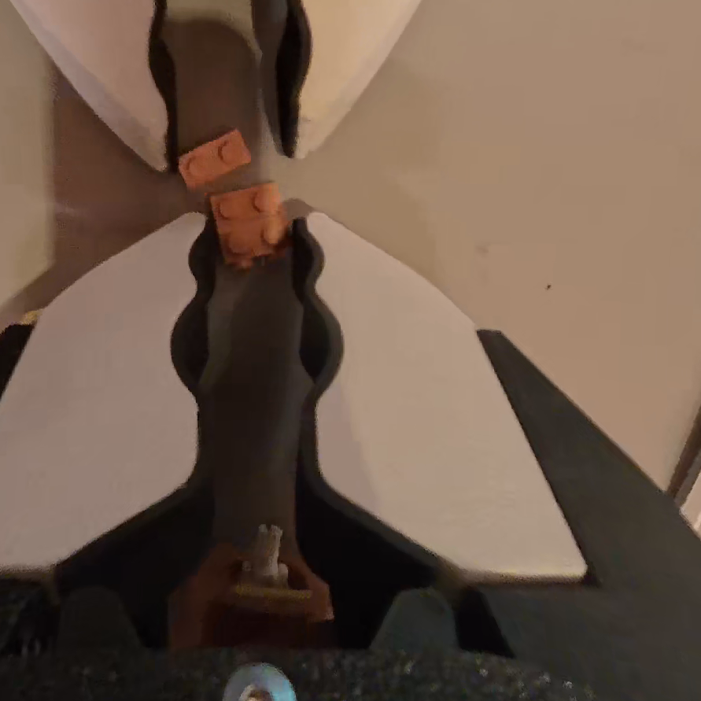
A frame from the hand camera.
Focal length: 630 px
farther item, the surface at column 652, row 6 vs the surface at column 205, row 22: The surface at column 652, row 6
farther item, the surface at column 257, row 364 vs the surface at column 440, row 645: The surface at column 257, row 364
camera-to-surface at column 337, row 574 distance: 7.9cm
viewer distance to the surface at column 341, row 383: 8.7cm
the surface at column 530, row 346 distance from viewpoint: 16.6cm
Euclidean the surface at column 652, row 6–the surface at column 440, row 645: 16.8cm
